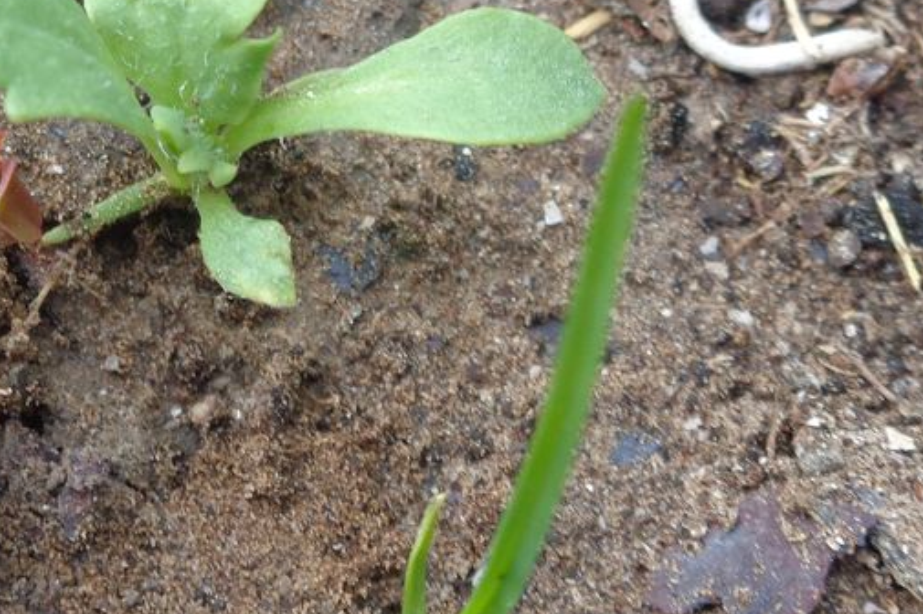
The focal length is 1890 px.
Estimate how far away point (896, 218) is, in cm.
13.3
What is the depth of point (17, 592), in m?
0.122
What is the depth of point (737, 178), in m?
0.136
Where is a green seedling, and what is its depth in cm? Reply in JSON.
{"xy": [514, 516], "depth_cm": 9.8}
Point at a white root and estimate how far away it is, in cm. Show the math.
Position in the image: (763, 50)
Edge pixels: (671, 6), (867, 53)
Size in the image = sqrt((867 - 671)**2 + (53 - 6)**2) = 202 px
Physical size ~ 1.5 cm
Depth = focal length * physical size / size in the image = 1890 * 1.5 / 202 = 14.0 cm
